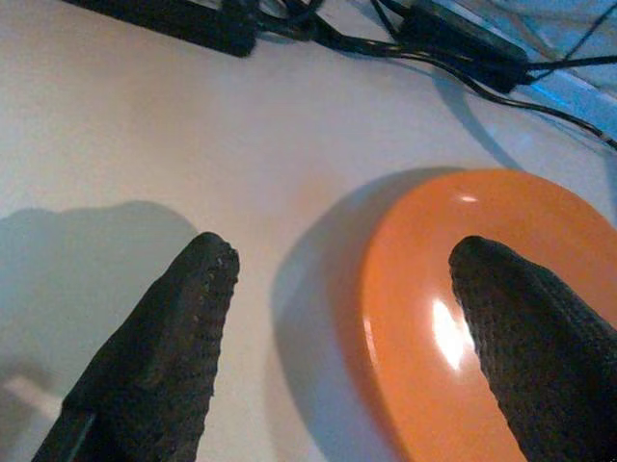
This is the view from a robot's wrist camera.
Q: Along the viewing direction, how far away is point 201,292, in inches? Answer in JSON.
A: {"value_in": 3.0}
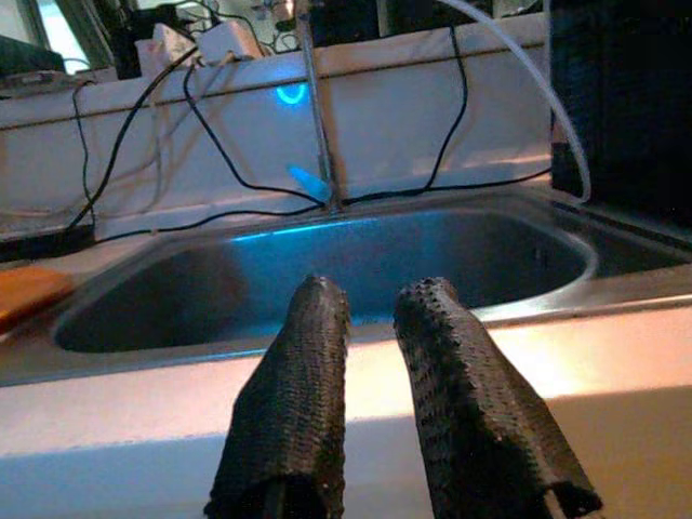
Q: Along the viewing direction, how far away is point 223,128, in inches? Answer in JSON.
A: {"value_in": 26.7}
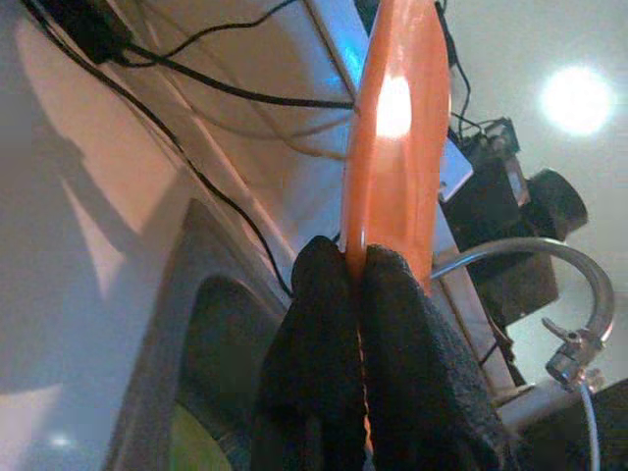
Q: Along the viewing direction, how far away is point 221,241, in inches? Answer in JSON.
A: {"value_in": 16.7}
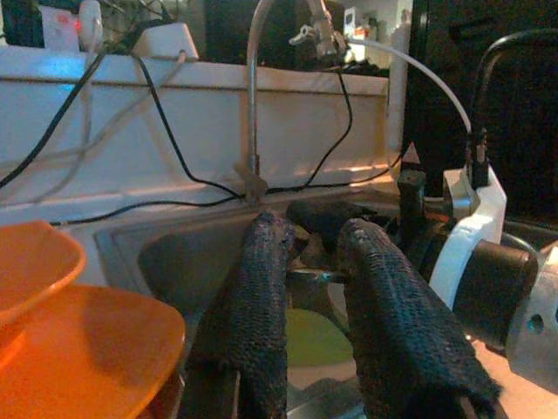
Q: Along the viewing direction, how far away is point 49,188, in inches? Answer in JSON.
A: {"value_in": 19.9}
